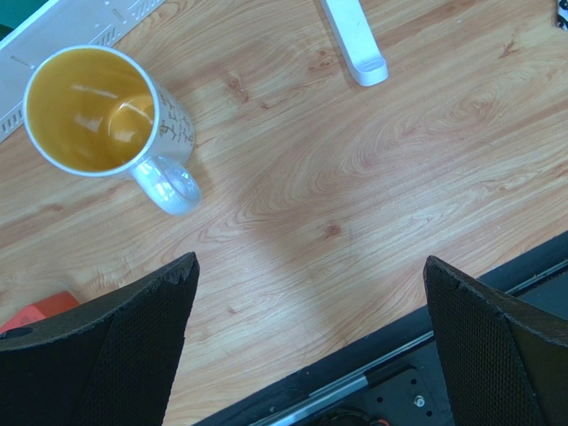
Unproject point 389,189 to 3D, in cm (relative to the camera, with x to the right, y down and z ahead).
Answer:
(10.8, -2.4, 38.8)

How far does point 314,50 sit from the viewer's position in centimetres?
38.0

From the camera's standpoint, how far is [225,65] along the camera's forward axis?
0.381 m

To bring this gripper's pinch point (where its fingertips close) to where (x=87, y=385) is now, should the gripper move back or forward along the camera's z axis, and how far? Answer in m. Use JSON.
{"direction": "back", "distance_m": 0.070}

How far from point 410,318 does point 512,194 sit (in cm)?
17.1

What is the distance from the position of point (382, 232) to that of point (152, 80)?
0.252 m

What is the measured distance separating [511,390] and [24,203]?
16.96 inches

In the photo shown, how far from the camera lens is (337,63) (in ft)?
1.251

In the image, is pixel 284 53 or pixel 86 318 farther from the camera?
pixel 284 53

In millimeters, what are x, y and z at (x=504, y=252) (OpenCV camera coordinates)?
(237, 42, 393)

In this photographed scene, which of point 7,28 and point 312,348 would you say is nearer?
point 7,28

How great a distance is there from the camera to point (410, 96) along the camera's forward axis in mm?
383

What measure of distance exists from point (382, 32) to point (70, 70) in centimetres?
28.0

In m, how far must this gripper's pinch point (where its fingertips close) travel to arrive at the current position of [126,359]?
0.074

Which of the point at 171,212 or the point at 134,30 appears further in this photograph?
the point at 134,30

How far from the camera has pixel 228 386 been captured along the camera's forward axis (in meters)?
0.398

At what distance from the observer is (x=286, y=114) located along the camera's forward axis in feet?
1.258

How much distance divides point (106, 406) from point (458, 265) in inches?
15.01

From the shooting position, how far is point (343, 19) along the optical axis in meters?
0.360

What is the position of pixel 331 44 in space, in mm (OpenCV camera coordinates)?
(48, -168, 380)

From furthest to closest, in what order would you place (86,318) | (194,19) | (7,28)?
(194,19), (7,28), (86,318)

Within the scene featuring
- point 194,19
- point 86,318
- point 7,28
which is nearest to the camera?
point 86,318

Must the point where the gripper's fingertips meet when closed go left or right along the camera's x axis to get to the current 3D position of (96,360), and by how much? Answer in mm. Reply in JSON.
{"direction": "left", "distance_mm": 50}

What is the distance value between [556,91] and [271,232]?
335mm

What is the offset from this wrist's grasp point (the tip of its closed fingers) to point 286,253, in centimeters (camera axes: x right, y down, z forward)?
(-0.7, 2.1, 24.2)

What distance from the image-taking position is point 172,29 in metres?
0.379

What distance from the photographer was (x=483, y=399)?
9.3cm
